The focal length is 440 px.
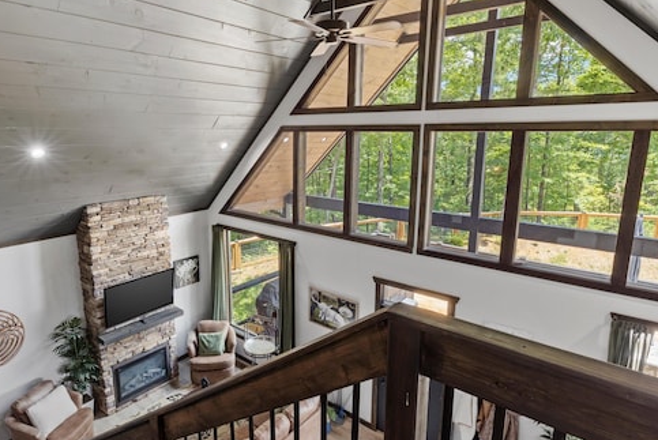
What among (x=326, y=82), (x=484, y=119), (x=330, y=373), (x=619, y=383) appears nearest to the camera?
(x=619, y=383)

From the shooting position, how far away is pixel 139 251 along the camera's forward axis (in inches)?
244

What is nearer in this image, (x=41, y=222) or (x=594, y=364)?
(x=594, y=364)

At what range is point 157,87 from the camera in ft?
13.7

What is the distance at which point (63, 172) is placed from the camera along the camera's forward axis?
15.1ft

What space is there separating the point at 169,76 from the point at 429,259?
3421 mm

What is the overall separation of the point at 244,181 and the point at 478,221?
11.7 ft

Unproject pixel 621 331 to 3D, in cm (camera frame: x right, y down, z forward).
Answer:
(255, 98, 413)

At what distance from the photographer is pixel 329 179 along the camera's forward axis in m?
6.01

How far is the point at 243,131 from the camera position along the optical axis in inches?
237

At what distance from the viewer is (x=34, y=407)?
193 inches

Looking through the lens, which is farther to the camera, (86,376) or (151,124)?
(86,376)

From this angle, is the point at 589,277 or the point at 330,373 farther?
the point at 589,277

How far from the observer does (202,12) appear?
146 inches

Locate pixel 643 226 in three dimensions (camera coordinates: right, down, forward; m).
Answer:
(2.73, 0.05, 4.11)

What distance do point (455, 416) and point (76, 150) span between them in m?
5.02

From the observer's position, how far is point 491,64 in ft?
15.0

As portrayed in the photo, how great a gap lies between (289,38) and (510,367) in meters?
4.31

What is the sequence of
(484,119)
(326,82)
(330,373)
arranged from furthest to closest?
(326,82), (484,119), (330,373)

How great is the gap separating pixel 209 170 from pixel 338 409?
3823mm

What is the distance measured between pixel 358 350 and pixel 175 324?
271 inches

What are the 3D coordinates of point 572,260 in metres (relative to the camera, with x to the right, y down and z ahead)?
(2.32, 0.39, 4.45)

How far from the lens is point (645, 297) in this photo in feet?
13.3
